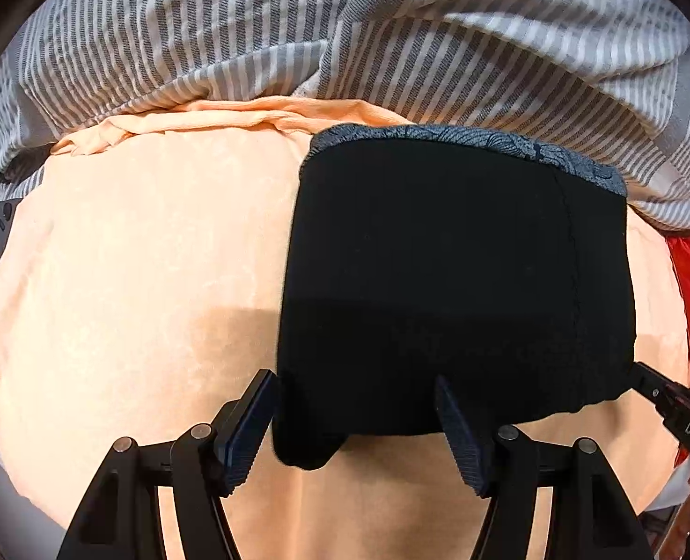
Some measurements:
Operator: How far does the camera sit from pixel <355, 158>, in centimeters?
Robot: 16.0 centimeters
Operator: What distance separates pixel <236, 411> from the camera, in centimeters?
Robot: 8.1 centimeters
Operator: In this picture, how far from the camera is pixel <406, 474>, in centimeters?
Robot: 15.7 centimeters
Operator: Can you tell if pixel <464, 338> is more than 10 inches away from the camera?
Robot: nope
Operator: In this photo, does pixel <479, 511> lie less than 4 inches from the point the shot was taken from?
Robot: nope
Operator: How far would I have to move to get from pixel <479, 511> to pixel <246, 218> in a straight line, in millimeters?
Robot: 283 millimeters
